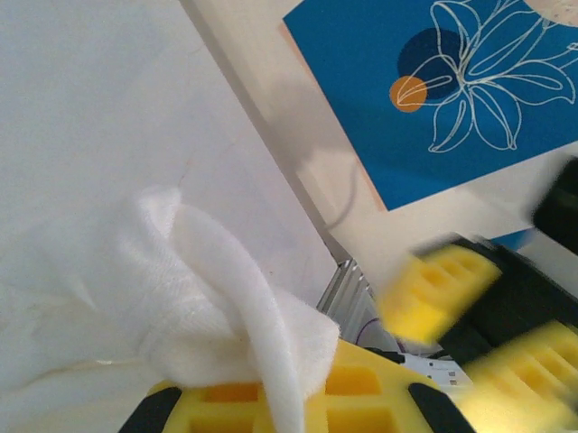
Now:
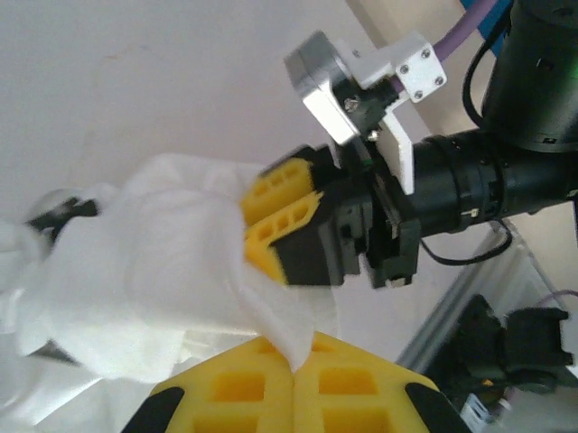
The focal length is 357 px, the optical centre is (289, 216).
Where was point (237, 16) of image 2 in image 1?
[90, 59]
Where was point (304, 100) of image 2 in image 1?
moved
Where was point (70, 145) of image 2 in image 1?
out of view
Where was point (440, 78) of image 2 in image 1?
moved
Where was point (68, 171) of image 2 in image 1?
out of view
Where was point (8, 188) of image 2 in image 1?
out of view
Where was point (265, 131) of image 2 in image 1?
[121, 191]
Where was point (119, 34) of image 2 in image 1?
out of view
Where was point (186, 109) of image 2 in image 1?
[22, 170]
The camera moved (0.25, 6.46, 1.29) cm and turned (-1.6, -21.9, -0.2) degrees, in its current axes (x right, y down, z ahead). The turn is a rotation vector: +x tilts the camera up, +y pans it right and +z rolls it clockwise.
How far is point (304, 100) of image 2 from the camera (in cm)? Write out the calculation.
In image 1: it moved, so can't triangulate
Estimated depth ≈ 14.3 cm
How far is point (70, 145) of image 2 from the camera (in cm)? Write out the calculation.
In image 1: out of view, so can't triangulate
Estimated depth ≈ 32.8 cm
